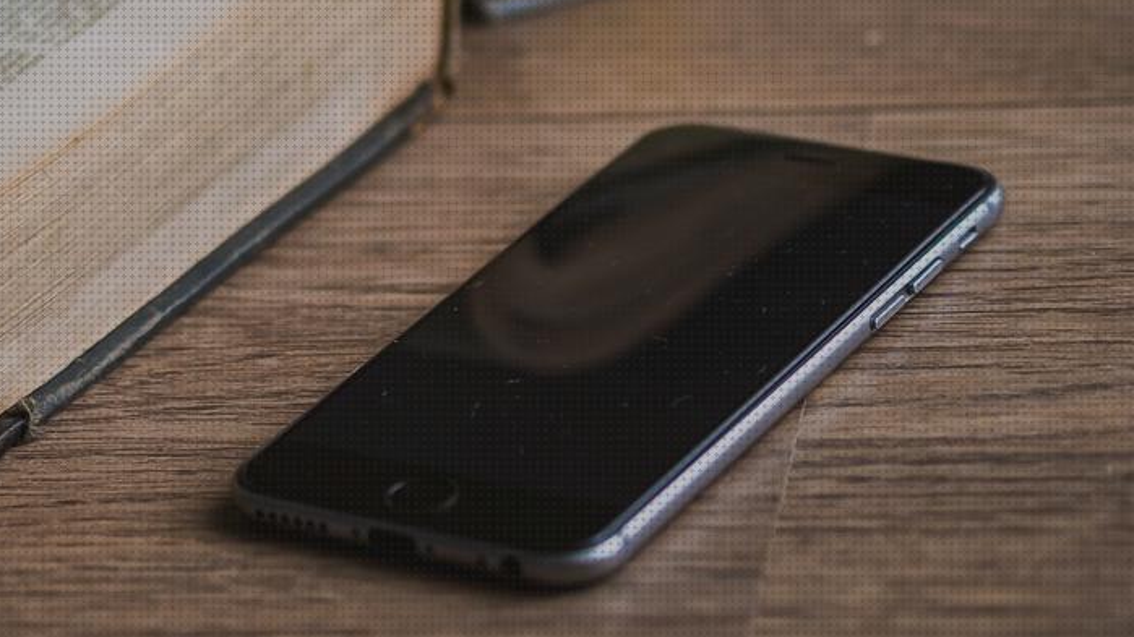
Measured end to end, the smartphone is approximately 12.1 cm.
The depth of the smartphone is 59.3 cm.
